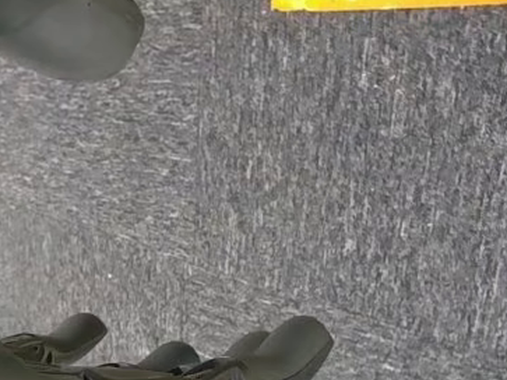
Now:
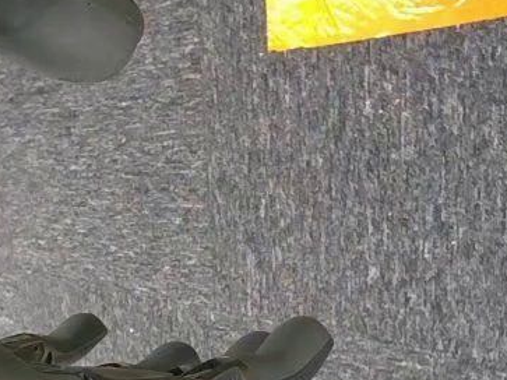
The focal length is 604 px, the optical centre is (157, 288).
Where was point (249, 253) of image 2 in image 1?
[231, 212]
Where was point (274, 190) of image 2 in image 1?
[262, 153]
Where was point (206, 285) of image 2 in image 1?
[186, 239]
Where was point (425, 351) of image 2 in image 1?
[389, 326]
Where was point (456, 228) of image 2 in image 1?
[433, 211]
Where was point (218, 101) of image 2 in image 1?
[216, 55]
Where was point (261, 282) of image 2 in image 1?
[241, 243]
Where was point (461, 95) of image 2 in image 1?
[456, 79]
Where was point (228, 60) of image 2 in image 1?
[230, 14]
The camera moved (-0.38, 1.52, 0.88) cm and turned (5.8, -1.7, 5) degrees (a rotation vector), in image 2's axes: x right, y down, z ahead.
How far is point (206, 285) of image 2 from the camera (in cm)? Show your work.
In image 1: (186, 239)
Lens distortion: small
Corrected for the turn = (186, 239) rotated by (-5.8, 1.7, -5) degrees = (202, 297)
Disparity in y = 297 - 285 = 12 px
Pixels from centre = 297 - 288 = 9 px
Depth = (focal length * move down - pixels from centre * move ahead) / disparity = (604 * 1.52 - 9 * 0.88) / 12 = (918.08 - 7.92) / 12 = 910.16 / 12 = 75.8 cm
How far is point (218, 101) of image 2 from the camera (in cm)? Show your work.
In image 1: (216, 55)
Lens distortion: small
Corrected for the turn = (216, 55) rotated by (-5.8, 1.7, -5) degrees = (215, 117)
Disparity in y = 117 - 101 = 16 px
Pixels from centre = 117 - 288 = -171 px
Depth = (focal length * move down - pixels from centre * move ahead) / disparity = (604 * 1.52 - (-171) * 0.88) / 16 = (918.08 - (-150.48)) / 16 = 1068.56 / 16 = 66.8 cm
